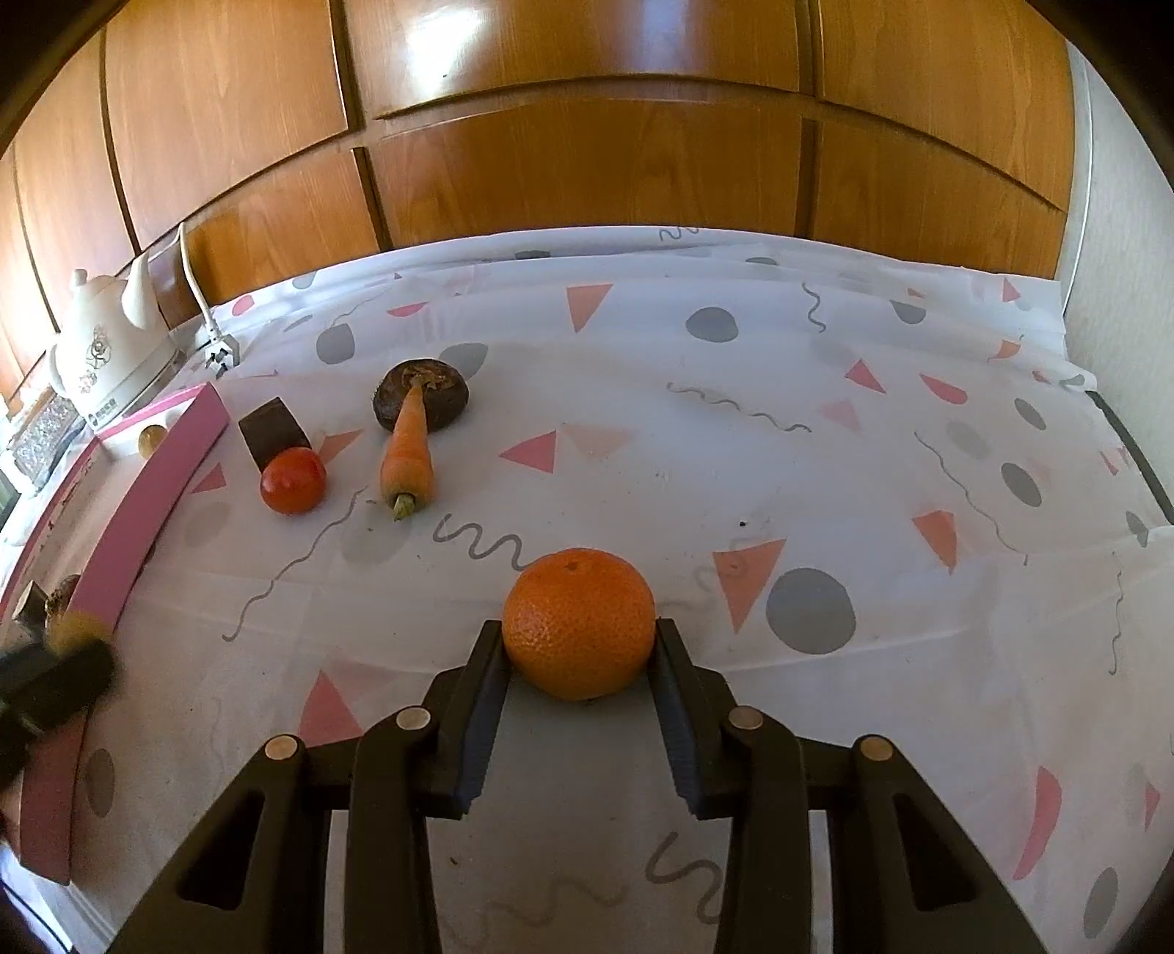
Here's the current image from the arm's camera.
Prompt: Which one is farther, camera-wise: the tablecloth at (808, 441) or the tangerine? Return JSON.
Response: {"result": "tablecloth"}

Prompt: Can I get the width of the tangerine? (in centimeters) Return JSON.
Response: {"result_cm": 3.7}

Prompt: Could you work out the distance between the tablecloth and the tangerine at (578, 624)? (in centimeters) Return JSON.
Response: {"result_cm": 13.6}

